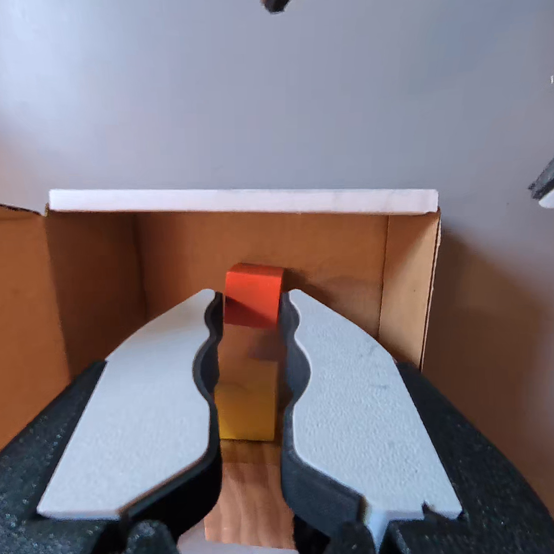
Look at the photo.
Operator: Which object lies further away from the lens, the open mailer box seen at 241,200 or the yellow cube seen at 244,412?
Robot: yellow cube
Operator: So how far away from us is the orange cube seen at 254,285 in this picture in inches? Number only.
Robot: 5.5
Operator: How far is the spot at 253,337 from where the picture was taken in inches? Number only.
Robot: 6.6
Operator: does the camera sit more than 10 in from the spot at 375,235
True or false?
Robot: False.
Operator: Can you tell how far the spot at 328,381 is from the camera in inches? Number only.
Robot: 3.4
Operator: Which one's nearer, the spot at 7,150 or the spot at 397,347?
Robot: spot at 397,347
